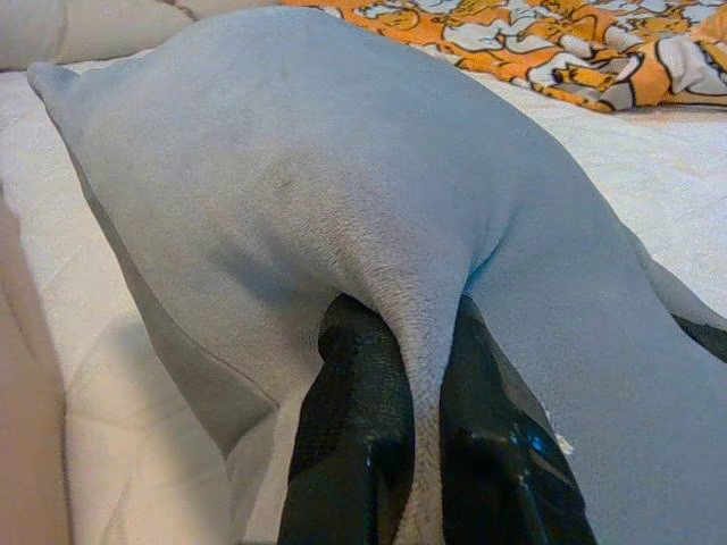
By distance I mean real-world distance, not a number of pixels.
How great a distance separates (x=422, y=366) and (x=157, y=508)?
1.035 ft

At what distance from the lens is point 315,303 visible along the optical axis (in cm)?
10.0

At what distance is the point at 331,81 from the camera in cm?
13.4

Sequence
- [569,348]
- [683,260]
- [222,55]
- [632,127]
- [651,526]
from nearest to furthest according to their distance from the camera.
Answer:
1. [651,526]
2. [569,348]
3. [222,55]
4. [683,260]
5. [632,127]

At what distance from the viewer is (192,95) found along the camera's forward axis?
15.3 cm

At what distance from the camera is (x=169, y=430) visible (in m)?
0.346

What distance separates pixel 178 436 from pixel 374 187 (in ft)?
1.055

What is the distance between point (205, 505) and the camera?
1.015ft

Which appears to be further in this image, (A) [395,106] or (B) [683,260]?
(B) [683,260]

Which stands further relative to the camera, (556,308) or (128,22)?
(128,22)

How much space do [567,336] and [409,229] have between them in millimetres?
58

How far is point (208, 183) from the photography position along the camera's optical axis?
126 millimetres

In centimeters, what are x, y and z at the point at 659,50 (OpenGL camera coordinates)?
(45.1, 35.3, -71.6)

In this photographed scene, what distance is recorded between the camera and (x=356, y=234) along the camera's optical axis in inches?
3.19

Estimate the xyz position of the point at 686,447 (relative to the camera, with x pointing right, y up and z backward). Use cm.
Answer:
(7.0, -3.7, -10.2)

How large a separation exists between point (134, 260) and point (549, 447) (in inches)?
5.46

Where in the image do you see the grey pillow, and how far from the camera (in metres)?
(340, 204), 0.087 metres

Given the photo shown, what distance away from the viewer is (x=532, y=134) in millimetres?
157
